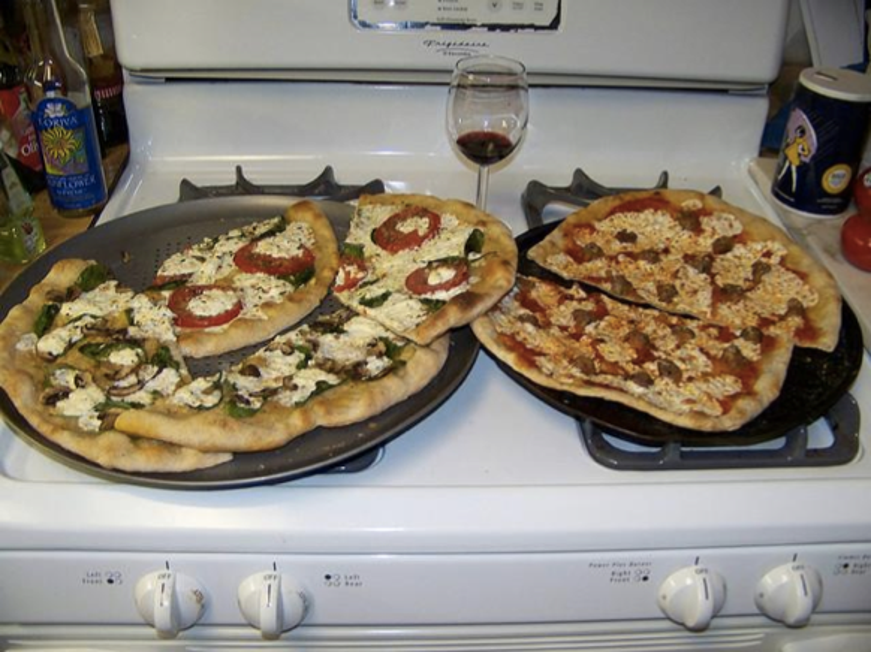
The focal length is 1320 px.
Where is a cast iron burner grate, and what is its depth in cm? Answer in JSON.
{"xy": [680, 452], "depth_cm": 93.4}
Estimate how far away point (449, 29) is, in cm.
118.3
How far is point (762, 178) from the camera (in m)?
1.266
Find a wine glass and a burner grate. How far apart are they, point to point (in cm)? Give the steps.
Wine glass: at (487, 112), depth ≈ 113.3 cm
Burner grate: at (295, 190), depth ≈ 120.8 cm
Gap across the image ≈ 18.3 cm
Depth gap = 120.8 - 113.3 = 7.5 cm
Straight-line distance = √(gap across the image² + depth gap²) = √(18.3² + 7.5²) = 19.8 cm
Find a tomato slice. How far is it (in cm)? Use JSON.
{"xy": [271, 262], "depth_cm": 109.6}
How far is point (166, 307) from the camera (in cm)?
104.4
